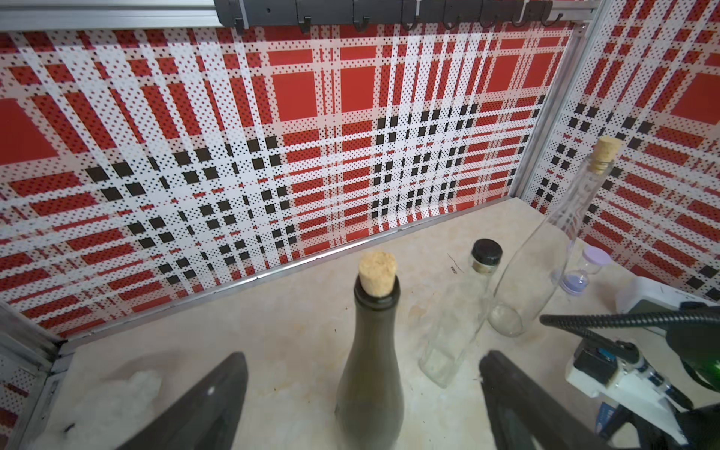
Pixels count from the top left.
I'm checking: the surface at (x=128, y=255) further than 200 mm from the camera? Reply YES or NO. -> YES
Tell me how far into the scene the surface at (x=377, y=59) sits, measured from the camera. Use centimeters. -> roughly 45.1 cm
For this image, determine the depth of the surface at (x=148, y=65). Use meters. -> roughly 0.329 m
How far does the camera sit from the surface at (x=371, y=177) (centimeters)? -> roughly 60.9 cm
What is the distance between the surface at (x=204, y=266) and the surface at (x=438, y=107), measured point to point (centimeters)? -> roughly 61.1 cm
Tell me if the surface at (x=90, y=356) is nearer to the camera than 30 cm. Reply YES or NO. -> NO
